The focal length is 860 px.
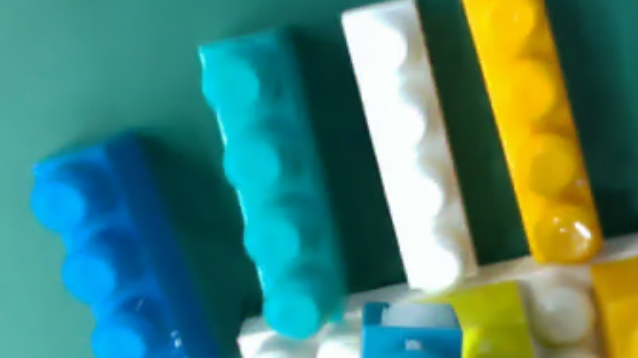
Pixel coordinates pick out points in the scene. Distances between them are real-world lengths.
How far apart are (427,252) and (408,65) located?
0.080m

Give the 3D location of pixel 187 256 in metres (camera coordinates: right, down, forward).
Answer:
(-0.061, 0.036, 0.415)

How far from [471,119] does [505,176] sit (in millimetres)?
31

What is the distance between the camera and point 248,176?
343mm

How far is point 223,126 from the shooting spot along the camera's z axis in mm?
348

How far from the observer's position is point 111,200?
36.3 cm

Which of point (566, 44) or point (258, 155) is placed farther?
point (566, 44)

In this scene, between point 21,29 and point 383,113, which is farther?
point 21,29

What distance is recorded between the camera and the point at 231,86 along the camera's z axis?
0.335m

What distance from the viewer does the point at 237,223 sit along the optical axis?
409mm

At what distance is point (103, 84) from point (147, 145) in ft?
0.107

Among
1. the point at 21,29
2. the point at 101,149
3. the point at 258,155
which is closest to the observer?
the point at 258,155

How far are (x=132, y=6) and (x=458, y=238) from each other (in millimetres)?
175

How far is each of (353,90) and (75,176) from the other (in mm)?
122

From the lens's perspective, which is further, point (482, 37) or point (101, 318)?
point (101, 318)

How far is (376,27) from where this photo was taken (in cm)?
34.2

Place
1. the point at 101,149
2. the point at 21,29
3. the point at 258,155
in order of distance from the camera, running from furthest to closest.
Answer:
the point at 21,29 → the point at 101,149 → the point at 258,155

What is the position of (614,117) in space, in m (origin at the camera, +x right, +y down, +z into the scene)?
(0.133, -0.028, 0.377)

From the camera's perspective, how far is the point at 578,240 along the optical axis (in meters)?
0.357

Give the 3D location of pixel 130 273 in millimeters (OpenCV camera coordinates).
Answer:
(-77, 39, 364)

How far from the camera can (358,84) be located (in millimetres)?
360

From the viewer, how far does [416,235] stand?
1.199ft

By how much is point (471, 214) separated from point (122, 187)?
0.507 feet
